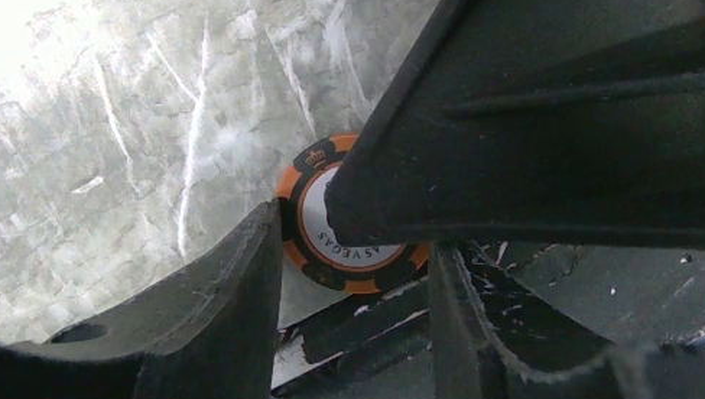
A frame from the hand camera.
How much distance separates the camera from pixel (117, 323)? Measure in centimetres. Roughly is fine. The depth of pixel (117, 323) is 8 centimetres.
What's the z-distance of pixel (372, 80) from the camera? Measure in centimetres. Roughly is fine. Looking through the camera, pixel (372, 80) is about 15 centimetres away.
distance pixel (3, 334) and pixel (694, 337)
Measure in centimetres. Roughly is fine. Going straight from pixel (3, 334) to pixel (694, 337) covers 19 centimetres.
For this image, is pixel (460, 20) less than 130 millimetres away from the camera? yes
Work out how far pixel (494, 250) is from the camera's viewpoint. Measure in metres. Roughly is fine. The range from the camera to pixel (494, 250) is 0.17 metres.
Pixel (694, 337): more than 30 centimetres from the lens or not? no
